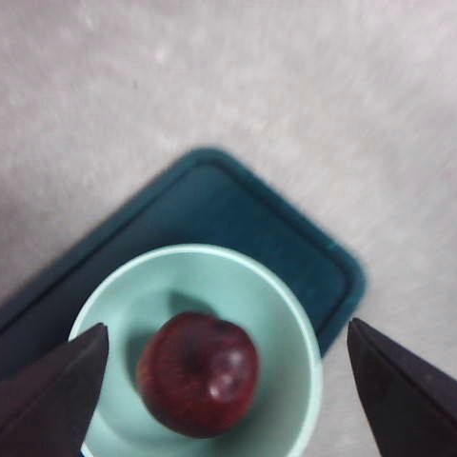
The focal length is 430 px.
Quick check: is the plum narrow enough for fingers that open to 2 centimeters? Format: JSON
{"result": false}

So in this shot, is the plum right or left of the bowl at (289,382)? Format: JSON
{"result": "left"}

